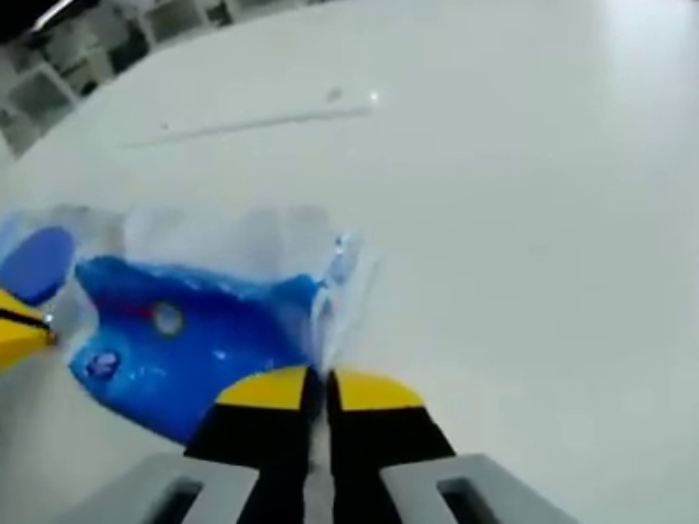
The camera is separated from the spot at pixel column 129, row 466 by 12.3 centimetres.
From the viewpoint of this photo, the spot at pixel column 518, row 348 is 13.2 centimetres away.
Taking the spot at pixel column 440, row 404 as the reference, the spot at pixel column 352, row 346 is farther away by 2.5 centimetres.
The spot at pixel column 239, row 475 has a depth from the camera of 6.4 centimetres.
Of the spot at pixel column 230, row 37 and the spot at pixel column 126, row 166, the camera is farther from the spot at pixel column 230, row 37.
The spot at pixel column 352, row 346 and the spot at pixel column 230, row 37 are 76.2 centimetres apart.
